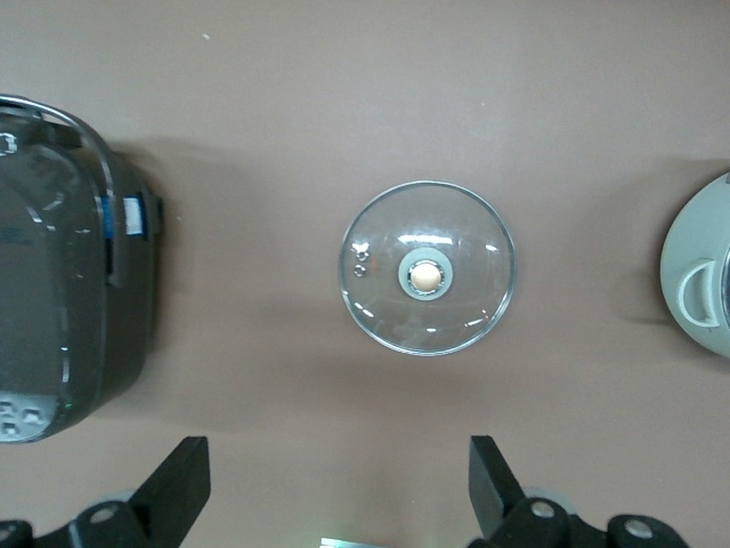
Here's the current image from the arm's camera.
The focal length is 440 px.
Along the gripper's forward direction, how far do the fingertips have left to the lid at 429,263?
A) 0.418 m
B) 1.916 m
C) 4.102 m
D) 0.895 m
A

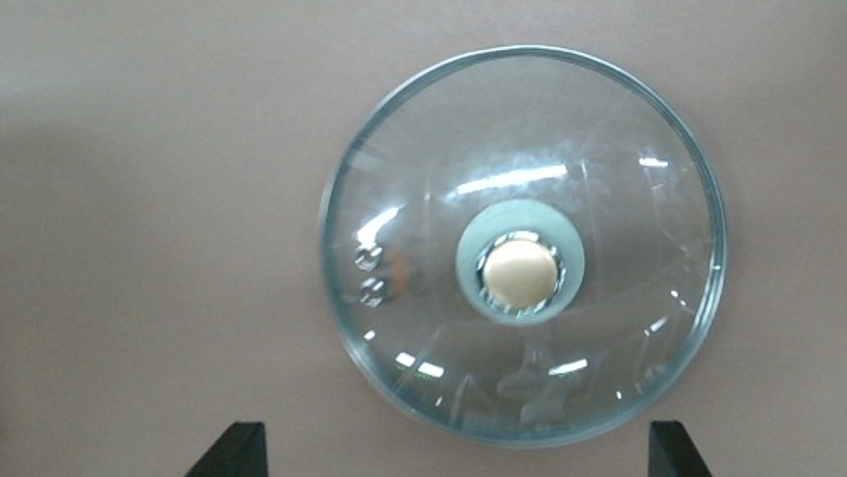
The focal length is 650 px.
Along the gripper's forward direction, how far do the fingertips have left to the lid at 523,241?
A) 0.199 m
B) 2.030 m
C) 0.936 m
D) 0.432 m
A

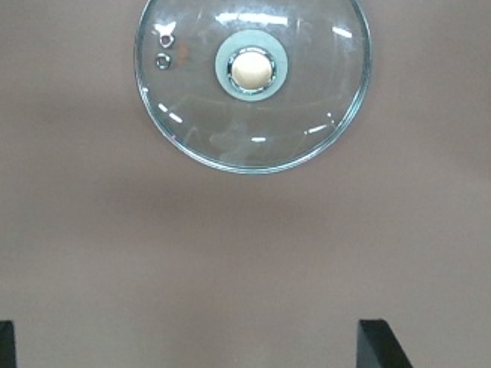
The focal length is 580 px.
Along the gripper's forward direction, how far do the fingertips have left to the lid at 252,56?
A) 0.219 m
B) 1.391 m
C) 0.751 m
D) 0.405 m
D

